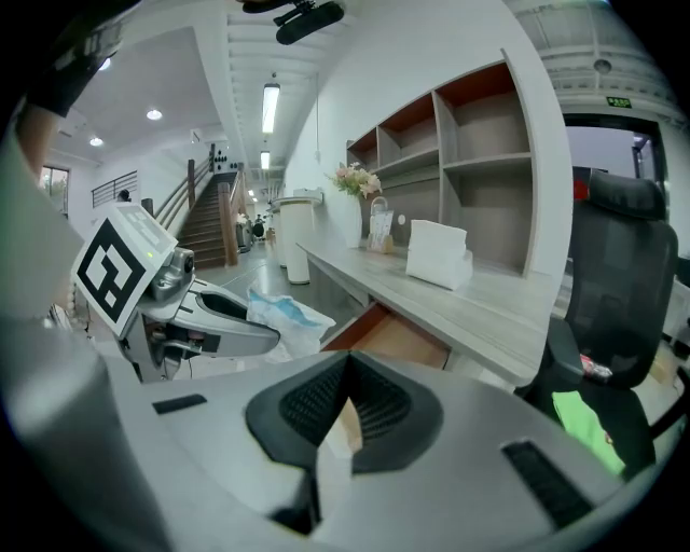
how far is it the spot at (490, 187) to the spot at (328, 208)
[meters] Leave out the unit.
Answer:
1.417
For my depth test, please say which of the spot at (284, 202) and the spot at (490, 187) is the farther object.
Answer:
spot at (284, 202)
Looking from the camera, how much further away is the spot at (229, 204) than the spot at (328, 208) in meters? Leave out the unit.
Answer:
0.531
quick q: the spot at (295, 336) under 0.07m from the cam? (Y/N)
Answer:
N
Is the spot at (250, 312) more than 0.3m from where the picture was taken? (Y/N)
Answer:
N
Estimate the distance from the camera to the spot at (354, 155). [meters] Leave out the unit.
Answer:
0.855
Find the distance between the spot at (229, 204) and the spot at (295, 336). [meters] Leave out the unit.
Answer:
2.896
